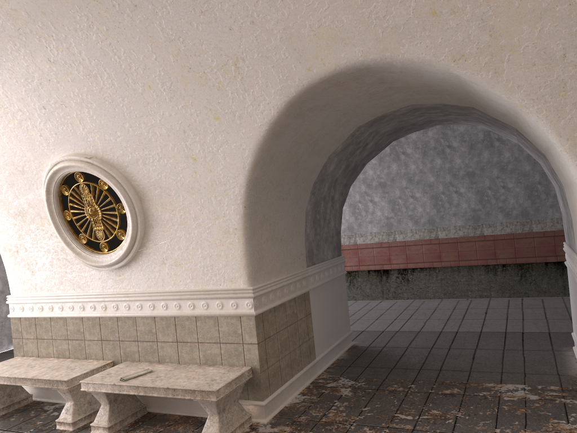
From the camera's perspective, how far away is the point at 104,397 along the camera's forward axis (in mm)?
4650

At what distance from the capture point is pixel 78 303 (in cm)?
546

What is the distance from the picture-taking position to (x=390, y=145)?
1129 cm

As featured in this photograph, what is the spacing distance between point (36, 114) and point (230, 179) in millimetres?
1977

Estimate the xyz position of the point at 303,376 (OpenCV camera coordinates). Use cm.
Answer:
(16, 172, 535)

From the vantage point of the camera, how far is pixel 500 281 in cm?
1133

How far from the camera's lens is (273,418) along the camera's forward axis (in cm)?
461

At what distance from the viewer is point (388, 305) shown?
9.32 meters

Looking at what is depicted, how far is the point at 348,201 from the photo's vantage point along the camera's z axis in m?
12.5

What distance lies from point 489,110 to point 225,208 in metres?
2.52

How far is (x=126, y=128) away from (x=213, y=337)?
2.09 m

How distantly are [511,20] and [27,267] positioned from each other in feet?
17.8

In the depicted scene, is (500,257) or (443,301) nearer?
(443,301)

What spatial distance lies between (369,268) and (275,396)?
8.09 metres

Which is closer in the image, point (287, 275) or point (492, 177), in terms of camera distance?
point (287, 275)

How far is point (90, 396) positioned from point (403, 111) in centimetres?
440

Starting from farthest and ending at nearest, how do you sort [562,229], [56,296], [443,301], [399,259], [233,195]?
[399,259]
[562,229]
[443,301]
[56,296]
[233,195]

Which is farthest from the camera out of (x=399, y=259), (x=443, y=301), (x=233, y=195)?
(x=399, y=259)

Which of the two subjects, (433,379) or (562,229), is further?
(562,229)

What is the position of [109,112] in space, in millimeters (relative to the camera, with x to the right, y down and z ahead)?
(-1586, -919, 4416)

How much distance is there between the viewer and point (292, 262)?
537 cm

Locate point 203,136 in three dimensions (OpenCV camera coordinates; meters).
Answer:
(-0.72, -0.68, 4.26)

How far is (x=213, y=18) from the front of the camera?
139 inches
